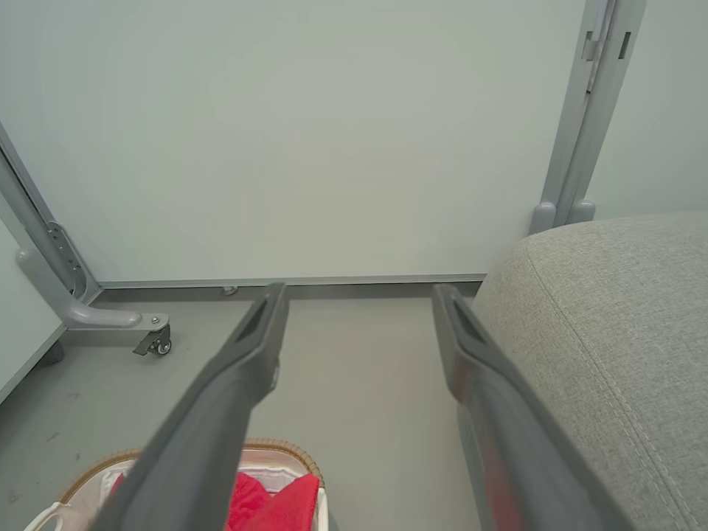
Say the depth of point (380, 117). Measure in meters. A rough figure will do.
0.58 meters

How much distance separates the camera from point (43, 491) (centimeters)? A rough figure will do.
52 centimeters

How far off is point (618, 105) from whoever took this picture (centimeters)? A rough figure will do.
55 centimeters

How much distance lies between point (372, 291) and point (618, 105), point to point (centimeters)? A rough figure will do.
56 centimeters

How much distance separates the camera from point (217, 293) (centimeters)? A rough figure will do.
88 centimeters

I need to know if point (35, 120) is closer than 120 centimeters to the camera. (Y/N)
Y

